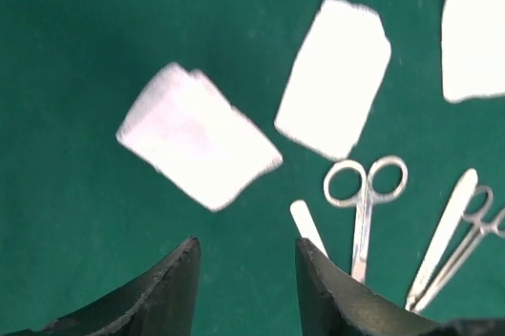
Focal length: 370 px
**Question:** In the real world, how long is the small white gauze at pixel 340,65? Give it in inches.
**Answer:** 2.9 inches.

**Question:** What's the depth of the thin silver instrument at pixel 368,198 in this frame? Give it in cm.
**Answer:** 22.7 centimeters.

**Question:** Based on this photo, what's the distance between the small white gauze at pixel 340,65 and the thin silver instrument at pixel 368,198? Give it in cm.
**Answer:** 8.3 centimeters.

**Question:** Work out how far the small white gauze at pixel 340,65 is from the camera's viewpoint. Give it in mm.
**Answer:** 188 millimeters.

